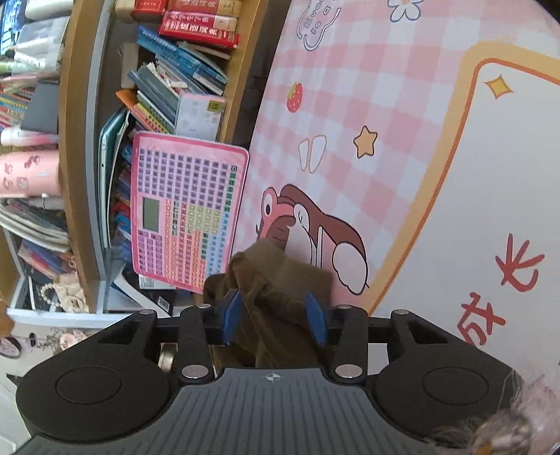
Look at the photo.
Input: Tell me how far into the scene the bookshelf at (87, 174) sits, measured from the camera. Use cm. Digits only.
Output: 44.6
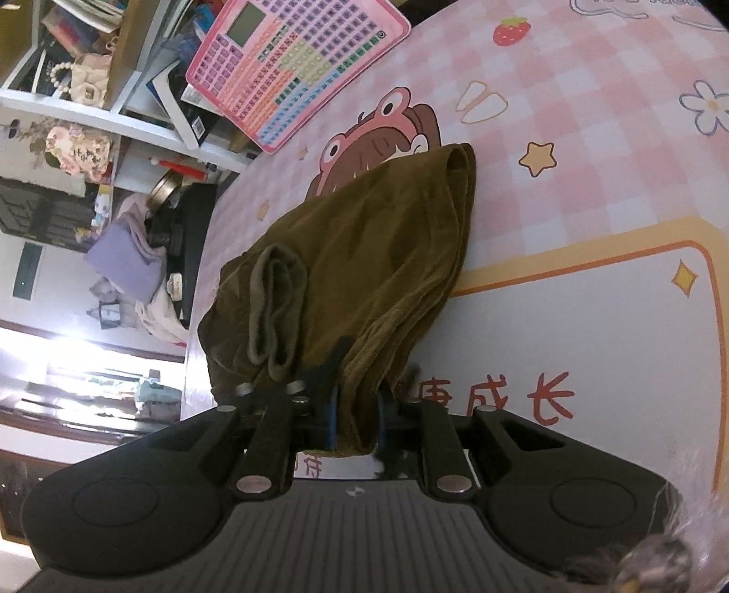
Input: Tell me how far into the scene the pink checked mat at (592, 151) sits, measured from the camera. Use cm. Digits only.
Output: 14.1
